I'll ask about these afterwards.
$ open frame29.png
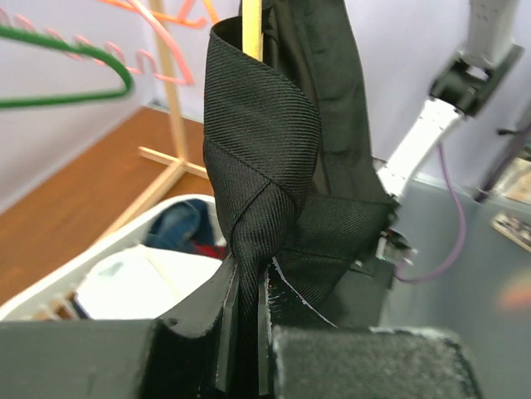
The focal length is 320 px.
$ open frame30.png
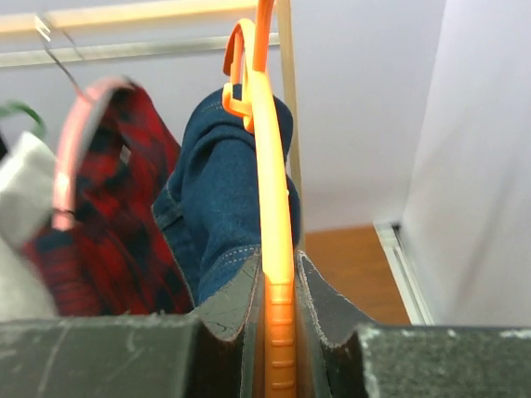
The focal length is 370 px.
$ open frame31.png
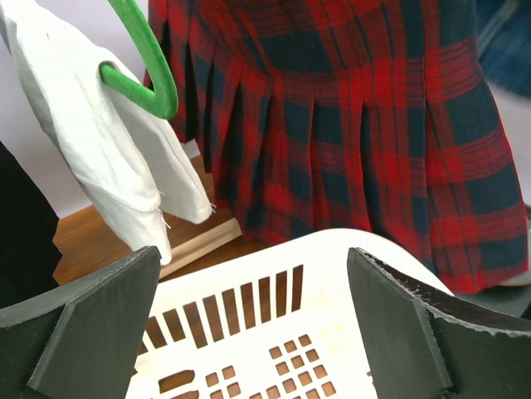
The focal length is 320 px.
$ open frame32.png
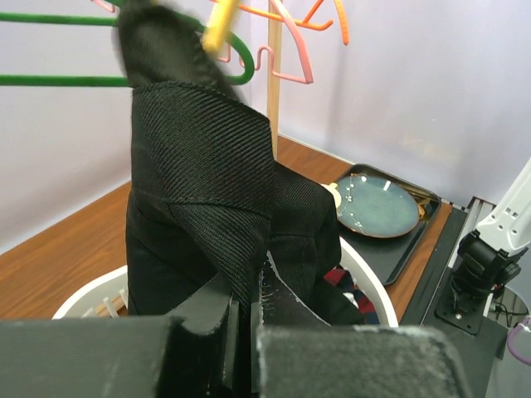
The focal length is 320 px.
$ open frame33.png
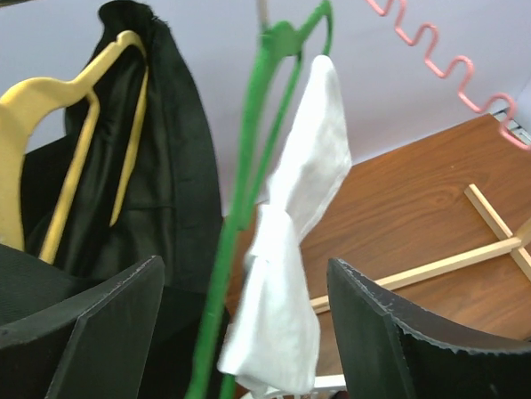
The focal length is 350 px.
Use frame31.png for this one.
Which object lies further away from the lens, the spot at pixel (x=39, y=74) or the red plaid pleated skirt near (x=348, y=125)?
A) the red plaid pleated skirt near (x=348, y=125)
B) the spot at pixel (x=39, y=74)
A
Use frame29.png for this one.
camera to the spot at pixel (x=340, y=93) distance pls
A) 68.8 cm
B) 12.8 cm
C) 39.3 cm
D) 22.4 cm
D
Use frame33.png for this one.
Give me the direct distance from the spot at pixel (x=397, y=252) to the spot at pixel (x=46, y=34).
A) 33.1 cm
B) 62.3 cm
B
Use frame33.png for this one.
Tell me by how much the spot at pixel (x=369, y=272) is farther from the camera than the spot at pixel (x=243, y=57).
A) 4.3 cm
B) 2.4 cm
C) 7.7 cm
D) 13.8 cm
D
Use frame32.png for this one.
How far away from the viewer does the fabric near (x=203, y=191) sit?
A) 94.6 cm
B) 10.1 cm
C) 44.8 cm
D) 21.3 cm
B
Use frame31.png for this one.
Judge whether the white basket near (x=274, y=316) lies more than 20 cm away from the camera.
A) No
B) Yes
B
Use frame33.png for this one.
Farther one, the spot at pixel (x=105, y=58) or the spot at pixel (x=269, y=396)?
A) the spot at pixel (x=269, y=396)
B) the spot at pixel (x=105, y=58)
A
